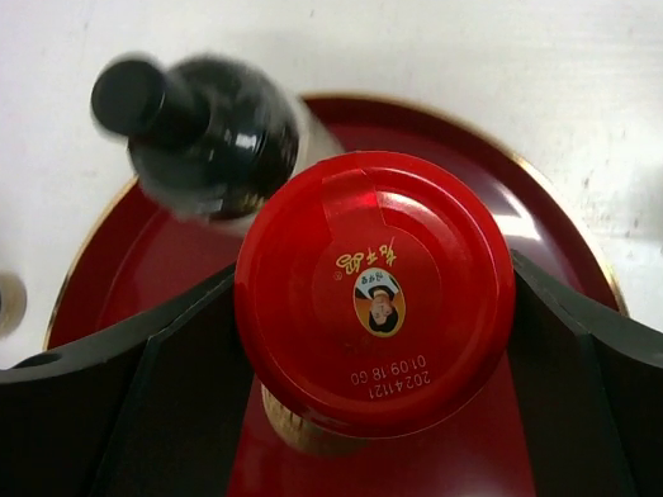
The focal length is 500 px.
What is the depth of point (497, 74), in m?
0.276
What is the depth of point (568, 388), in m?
0.087
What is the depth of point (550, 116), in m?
0.267
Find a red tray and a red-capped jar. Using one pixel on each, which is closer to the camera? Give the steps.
Red tray: at (141, 258), depth ≈ 28.9 cm
Red-capped jar: at (375, 279), depth ≈ 11.1 cm
Comparison: 11.1 < 28.9
Closer to the camera: red-capped jar
